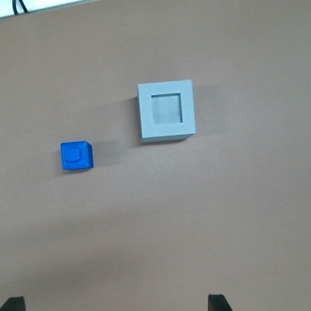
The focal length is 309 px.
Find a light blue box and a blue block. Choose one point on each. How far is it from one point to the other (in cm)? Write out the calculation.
Light blue box: pixel (166, 111), depth ≈ 51.6 cm
Blue block: pixel (76, 155), depth ≈ 51.5 cm
Difference in the image plane ≈ 16.7 cm
Depth difference = 51.6 - 51.5 = 0.1 cm
Distance = √(difference in the image plane² + depth difference²) = √(16.7² + 0.1²) = 16.7 cm
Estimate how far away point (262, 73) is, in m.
0.585
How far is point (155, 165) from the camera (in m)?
0.590
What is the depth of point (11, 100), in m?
0.577
